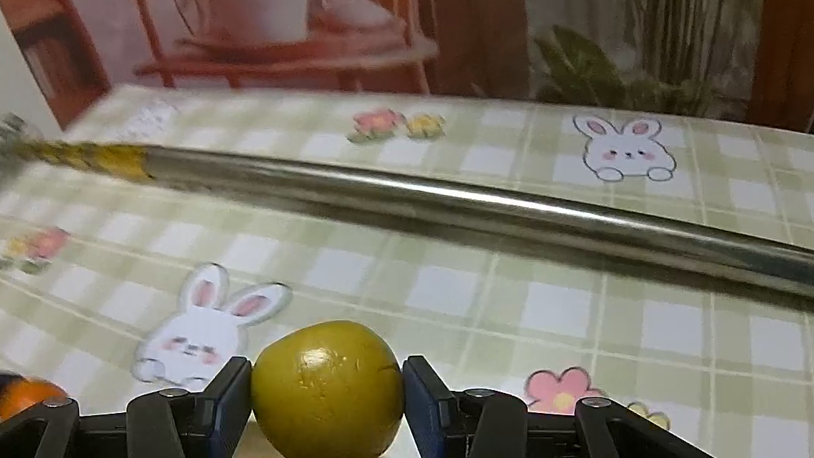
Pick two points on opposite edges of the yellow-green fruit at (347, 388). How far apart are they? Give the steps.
True size ~ 4.0 cm
Edges: (263, 431), (396, 364)
Apparent size = sqrt((396 - 263)**2 + (431 - 364)**2) = 149 px
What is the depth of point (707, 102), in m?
0.494
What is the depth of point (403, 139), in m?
0.411
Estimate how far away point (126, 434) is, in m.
0.083
